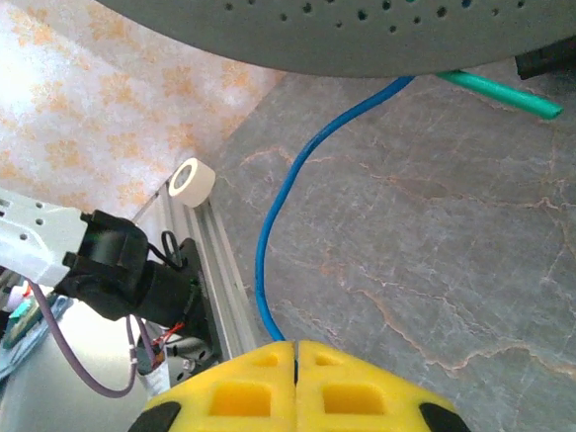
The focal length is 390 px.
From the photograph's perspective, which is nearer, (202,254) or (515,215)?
(515,215)

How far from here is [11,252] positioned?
12.82 inches

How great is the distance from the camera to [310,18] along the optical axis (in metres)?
0.071

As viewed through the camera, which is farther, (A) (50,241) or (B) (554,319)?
(A) (50,241)

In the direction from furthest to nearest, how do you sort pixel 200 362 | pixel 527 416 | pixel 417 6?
pixel 200 362 > pixel 527 416 > pixel 417 6

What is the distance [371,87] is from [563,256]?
0.275 meters

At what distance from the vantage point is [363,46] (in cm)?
7.4

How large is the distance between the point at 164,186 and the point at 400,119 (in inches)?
18.68

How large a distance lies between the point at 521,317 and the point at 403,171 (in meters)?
0.157

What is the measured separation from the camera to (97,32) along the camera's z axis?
0.556m

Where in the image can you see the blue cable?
[266,229]

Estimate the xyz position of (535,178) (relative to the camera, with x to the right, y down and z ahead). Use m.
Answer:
(0.168, -0.025, 0.255)

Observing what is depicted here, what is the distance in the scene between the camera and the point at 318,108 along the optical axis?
1.587ft

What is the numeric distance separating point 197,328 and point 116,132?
386mm

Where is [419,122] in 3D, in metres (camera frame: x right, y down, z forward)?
(0.122, -0.087, 0.353)

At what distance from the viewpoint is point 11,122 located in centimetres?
58.5

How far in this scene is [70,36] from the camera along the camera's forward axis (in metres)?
0.549

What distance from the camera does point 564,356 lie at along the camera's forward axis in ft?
0.653
